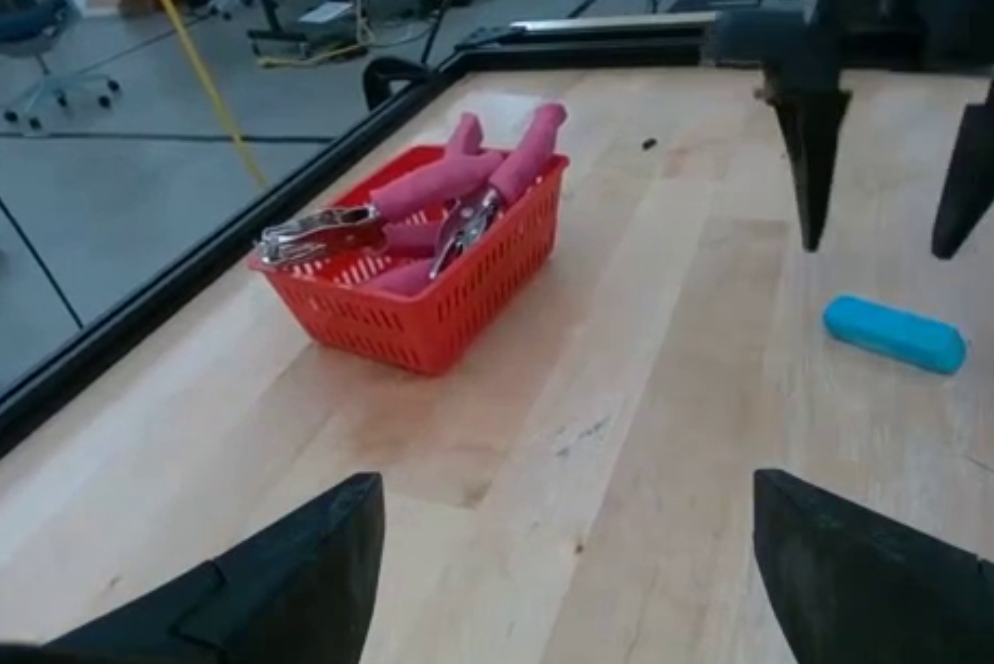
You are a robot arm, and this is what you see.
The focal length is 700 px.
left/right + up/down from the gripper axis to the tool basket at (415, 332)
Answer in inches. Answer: Shift 1.9 inches to the left and 1.5 inches down.
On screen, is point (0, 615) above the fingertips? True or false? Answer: False.
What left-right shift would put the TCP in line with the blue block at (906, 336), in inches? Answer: 6.5 inches to the right or so.
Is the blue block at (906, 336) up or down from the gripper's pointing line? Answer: To aim directly at the blue block at (906, 336), the end effector must shift, in its own frame, down.
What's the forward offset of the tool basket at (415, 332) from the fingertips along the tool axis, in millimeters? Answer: 215 millimeters ahead.
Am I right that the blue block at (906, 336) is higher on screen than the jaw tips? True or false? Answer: True.
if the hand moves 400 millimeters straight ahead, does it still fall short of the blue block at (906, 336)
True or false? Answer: false
